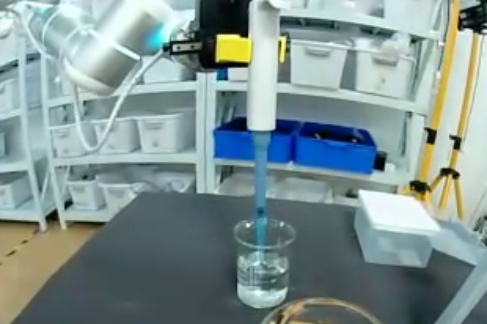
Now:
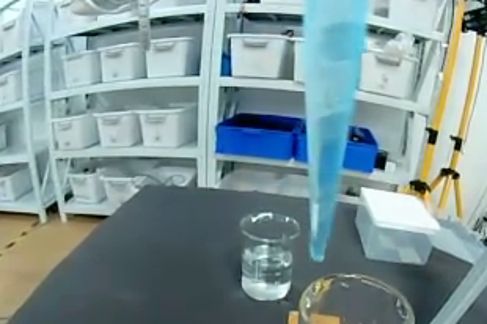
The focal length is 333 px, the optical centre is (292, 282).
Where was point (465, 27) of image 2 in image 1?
[461, 25]
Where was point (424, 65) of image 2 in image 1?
[422, 64]
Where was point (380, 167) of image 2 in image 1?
[380, 168]
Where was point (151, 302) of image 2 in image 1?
[145, 312]
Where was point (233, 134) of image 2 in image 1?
[231, 138]
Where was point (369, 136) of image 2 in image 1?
[368, 137]
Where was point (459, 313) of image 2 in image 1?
[461, 317]
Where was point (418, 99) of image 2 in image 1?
[416, 99]
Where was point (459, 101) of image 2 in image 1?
[457, 99]
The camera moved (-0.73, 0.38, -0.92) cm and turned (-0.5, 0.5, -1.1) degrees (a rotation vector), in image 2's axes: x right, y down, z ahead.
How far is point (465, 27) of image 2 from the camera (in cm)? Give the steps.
Same point in image 1: (461, 25)
Lens distortion: too large to triangulate
Depth ≈ 129.1 cm
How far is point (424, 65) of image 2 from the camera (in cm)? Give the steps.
Same point in image 1: (422, 64)
Lens distortion: too large to triangulate
Depth ≈ 157.3 cm
